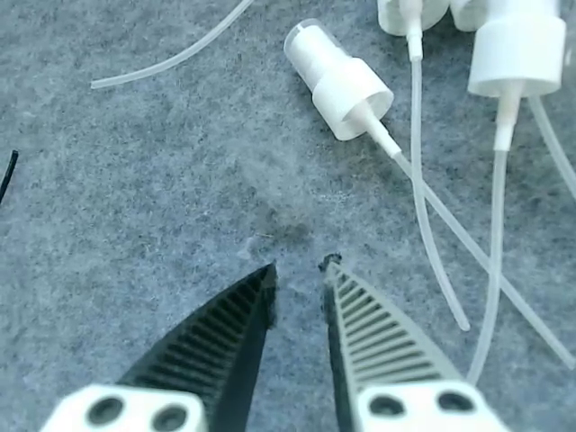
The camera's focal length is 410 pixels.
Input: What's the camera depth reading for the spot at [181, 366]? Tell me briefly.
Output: Roughly 3.4 inches from the viewpoint.
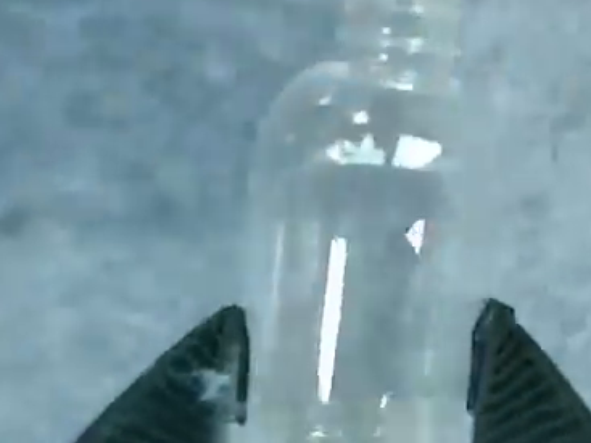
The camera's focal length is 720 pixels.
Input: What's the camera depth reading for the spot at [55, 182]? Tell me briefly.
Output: Roughly 5.5 inches from the viewpoint.
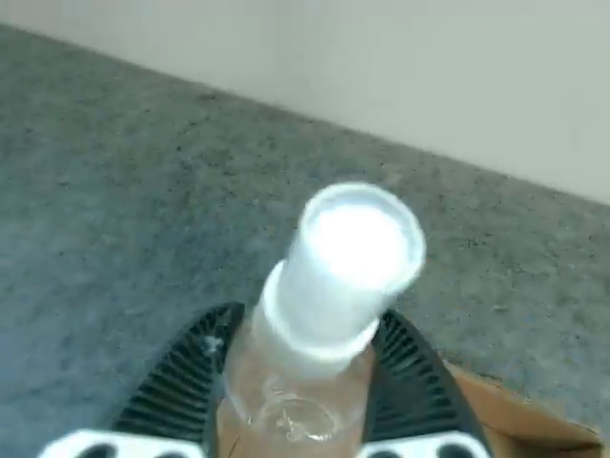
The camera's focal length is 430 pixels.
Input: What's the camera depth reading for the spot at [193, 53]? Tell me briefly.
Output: Roughly 12.6 inches from the viewpoint.
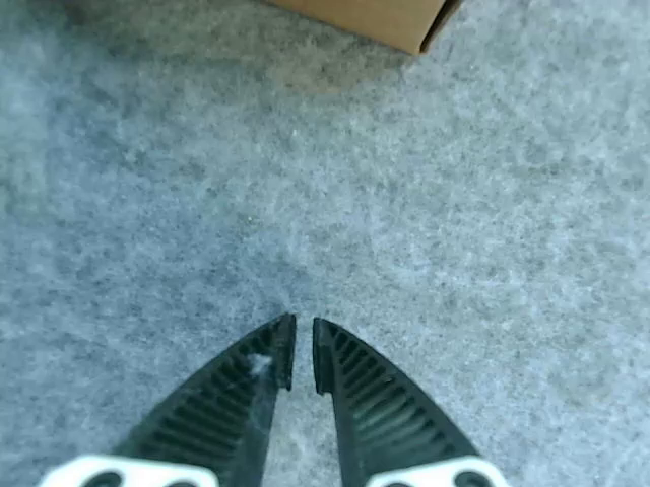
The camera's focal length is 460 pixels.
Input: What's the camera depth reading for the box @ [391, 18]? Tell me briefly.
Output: Roughly 5.2 inches from the viewpoint.
